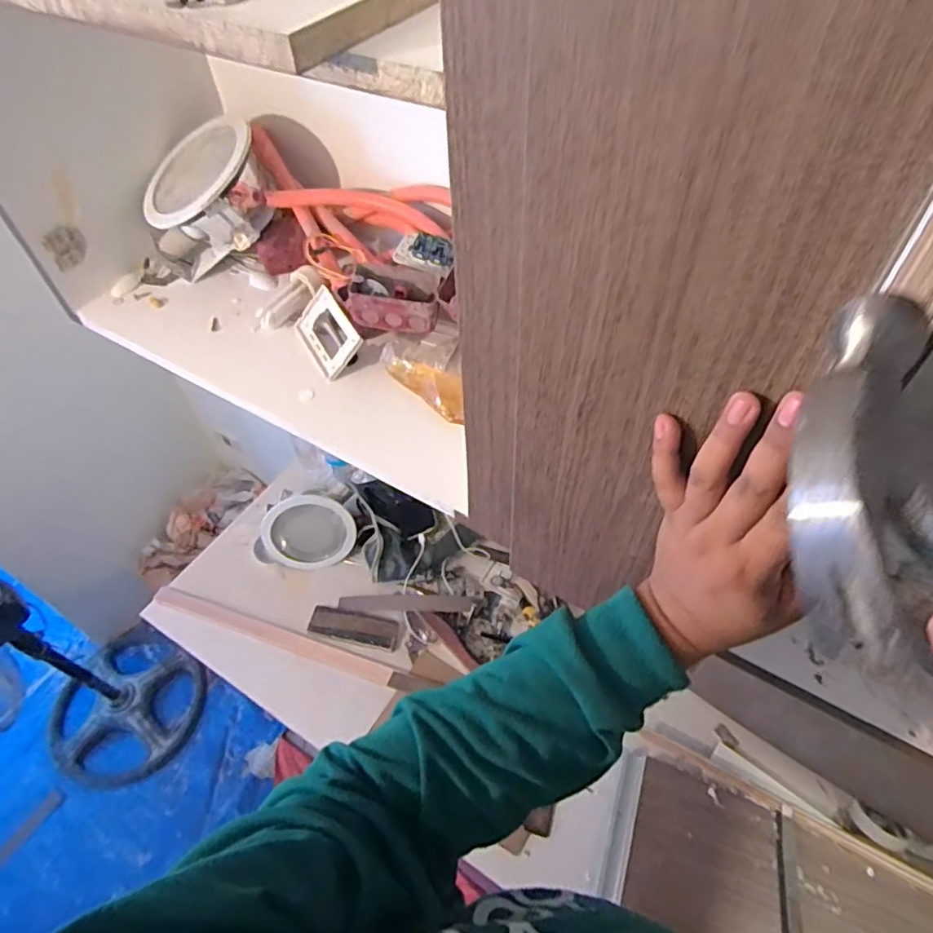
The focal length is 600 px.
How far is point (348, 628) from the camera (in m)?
1.168
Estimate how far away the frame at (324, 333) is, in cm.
75.5
